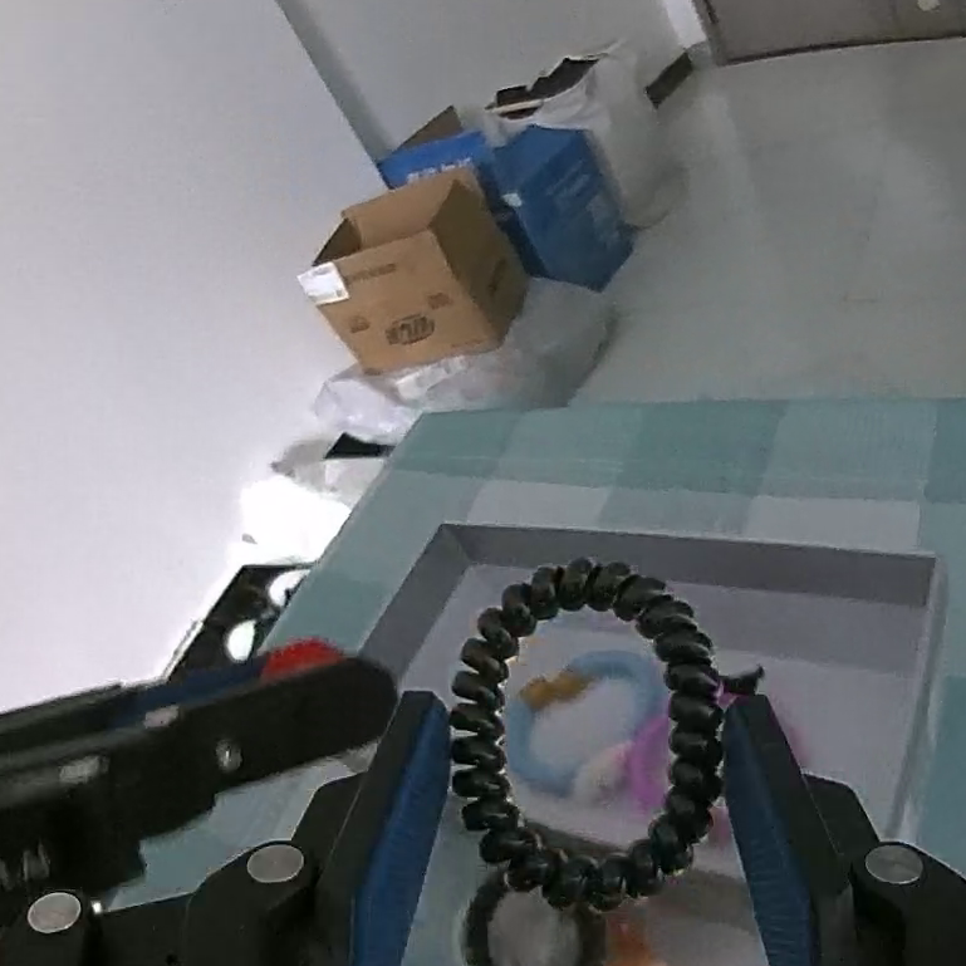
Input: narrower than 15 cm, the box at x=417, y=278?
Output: no
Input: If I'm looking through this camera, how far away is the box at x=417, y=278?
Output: 1035 mm
